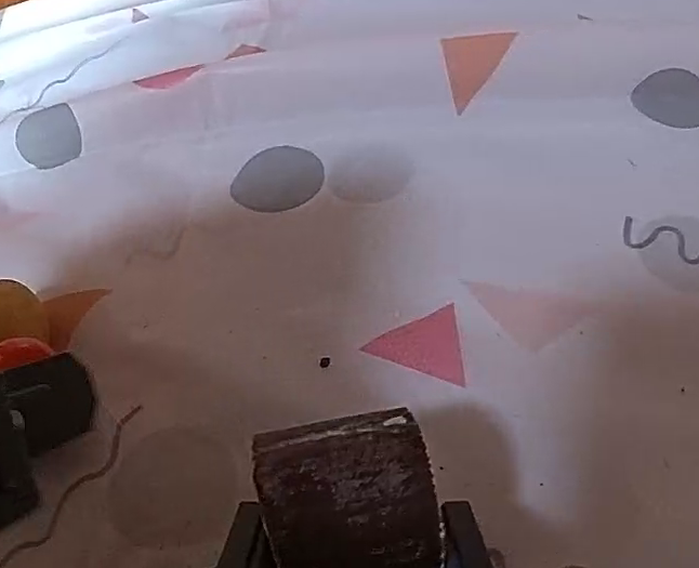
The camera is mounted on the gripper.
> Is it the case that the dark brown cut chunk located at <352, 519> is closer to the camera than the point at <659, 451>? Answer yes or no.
Yes.
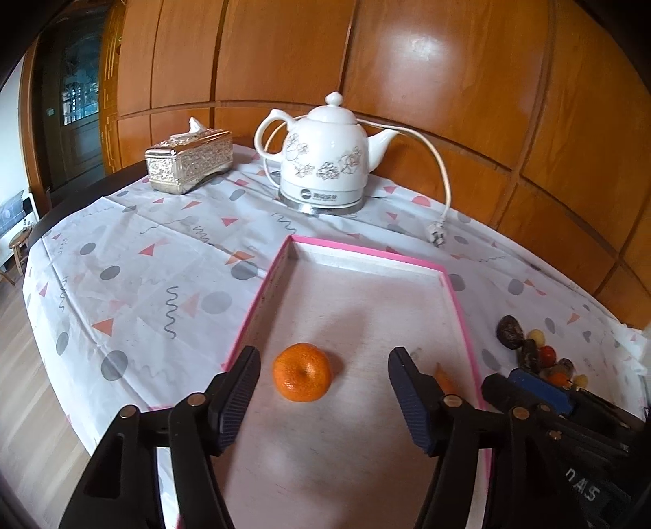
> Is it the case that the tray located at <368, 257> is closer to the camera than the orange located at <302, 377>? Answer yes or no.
No.
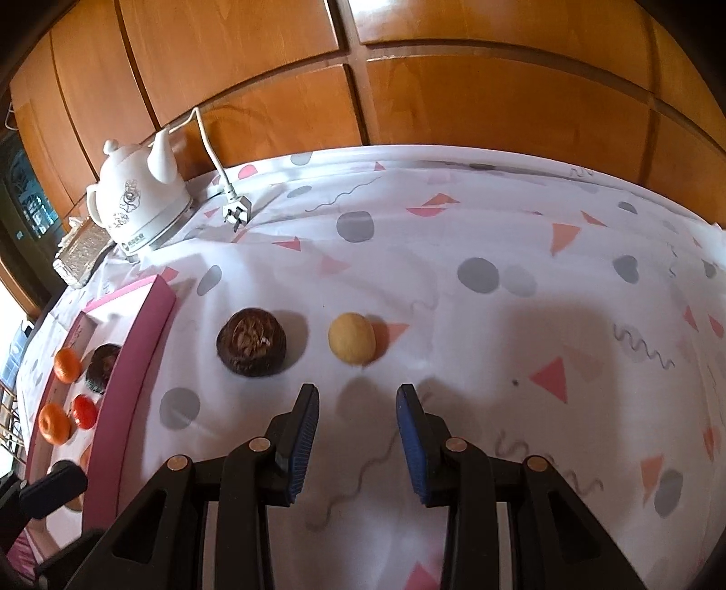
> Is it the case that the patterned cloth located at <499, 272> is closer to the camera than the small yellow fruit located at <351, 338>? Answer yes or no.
No.
